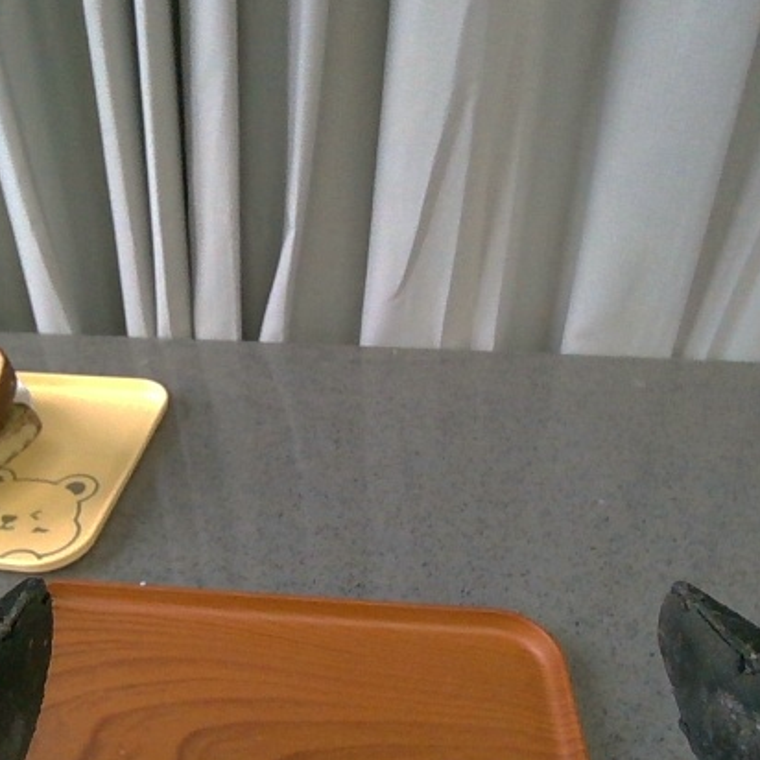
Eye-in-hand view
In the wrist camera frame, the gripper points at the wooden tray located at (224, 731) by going down.
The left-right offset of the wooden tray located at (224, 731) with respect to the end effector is 4.2 cm to the left.
